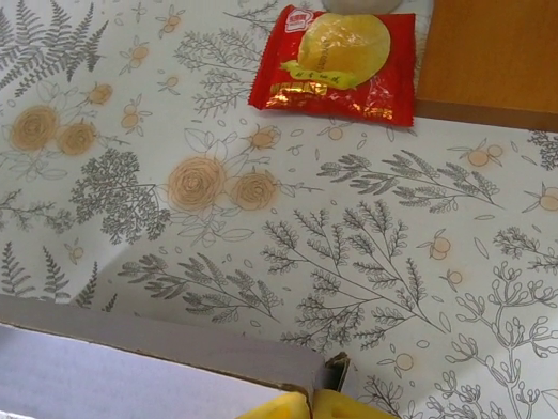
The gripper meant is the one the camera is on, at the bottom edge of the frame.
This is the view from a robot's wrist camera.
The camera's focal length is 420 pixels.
TCP correction for the red snack packet at <329, 64> (cm; use signs: + is right and up): (+2, +7)
claw tip to the wooden block at <533, 64> distance (cm): 25
